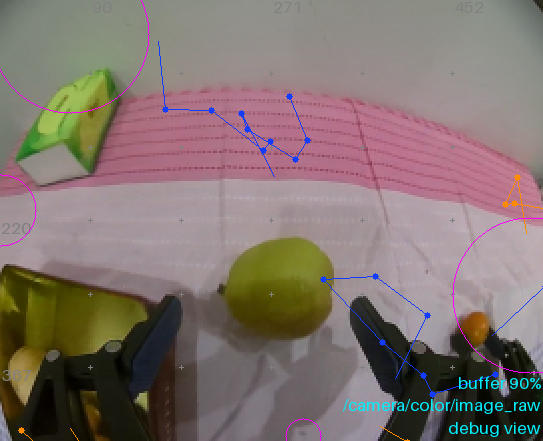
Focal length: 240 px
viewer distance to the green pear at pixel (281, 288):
112 millimetres
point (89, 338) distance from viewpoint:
133 millimetres
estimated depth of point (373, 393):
137 millimetres
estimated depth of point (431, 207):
218 millimetres
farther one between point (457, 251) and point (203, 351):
Point (457, 251)
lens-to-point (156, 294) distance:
158 millimetres
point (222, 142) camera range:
224 millimetres
